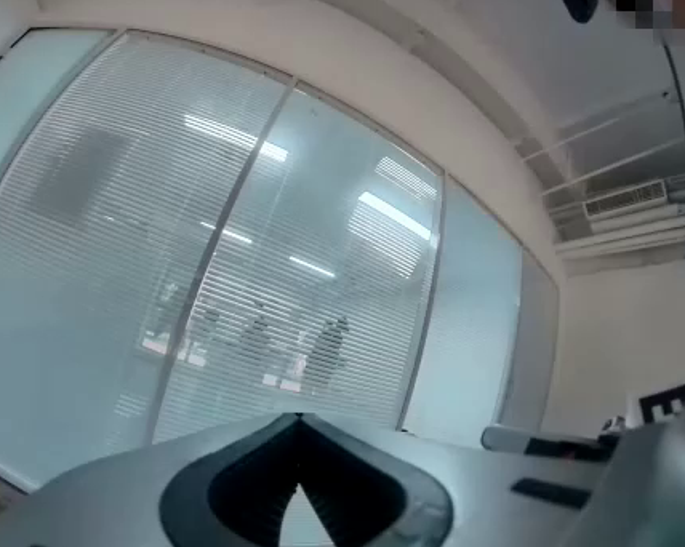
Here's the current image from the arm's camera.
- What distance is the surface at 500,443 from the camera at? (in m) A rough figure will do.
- 0.18 metres or so.
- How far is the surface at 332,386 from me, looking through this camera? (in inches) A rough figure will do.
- It's roughly 39 inches from the lens.
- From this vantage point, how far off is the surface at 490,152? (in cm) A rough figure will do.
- The depth is 196 centimetres.
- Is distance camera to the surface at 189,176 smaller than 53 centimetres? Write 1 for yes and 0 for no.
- 0
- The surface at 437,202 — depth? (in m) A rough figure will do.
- Around 1.50 metres.
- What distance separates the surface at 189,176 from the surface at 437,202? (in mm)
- Roughly 1379 millimetres in a straight line.
